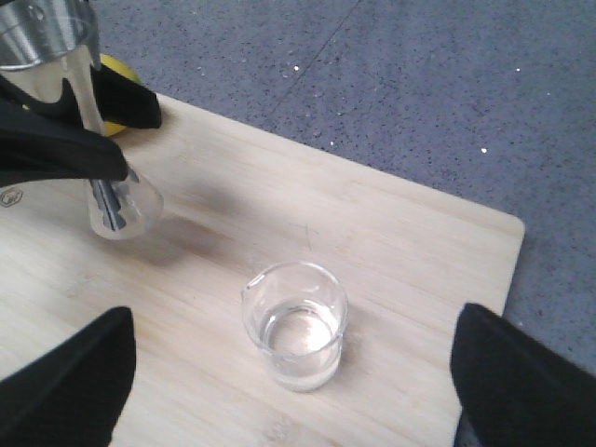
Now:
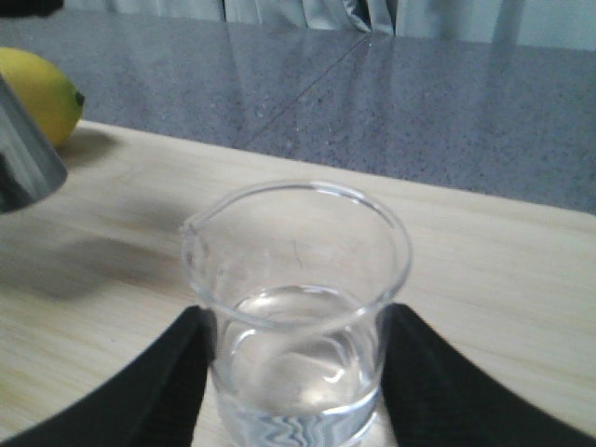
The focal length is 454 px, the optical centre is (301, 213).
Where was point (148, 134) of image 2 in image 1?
[195, 108]
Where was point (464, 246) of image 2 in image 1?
[419, 240]
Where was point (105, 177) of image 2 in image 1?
[168, 156]
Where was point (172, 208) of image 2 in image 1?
[220, 190]
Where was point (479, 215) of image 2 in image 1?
[437, 212]
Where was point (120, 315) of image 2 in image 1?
[196, 279]
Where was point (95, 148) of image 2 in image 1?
[156, 123]
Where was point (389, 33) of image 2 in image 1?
out of view
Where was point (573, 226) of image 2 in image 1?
[499, 228]
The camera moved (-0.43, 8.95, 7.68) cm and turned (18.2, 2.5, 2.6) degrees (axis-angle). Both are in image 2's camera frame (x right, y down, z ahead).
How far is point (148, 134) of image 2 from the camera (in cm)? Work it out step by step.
Same point in image 1: (195, 108)
Lens distortion: small
With the camera's turn undone = (195, 108) rotated by (-18.2, -2.5, -2.6) degrees = (175, 259)
Parallax in y = 259 - 134 = 125 px
Pixels from centre = 259 - 213 = 46 px
Depth = (focal length * move down - pixels from centre * move ahead) / parallax = (454 * 8.95 - 46 * 7.68) / 125 = (4063.3 - 353.28) / 125 = 3710.02 / 125 = 29.7 cm
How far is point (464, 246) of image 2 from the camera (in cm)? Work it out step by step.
Same point in image 1: (419, 240)
Lens distortion: small
With the camera's turn undone = (419, 240) rotated by (-18.2, -2.5, -2.6) degrees = (410, 386)
Parallax in y = 386 - 246 = 140 px
Pixels from centre = 386 - 213 = 173 px
Depth = (focal length * move down - pixels from centre * move ahead) / parallax = (454 * 8.95 - 173 * 7.68) / 140 = (4063.3 - 1328.64) / 140 = 2734.66 / 140 = 19.5 cm
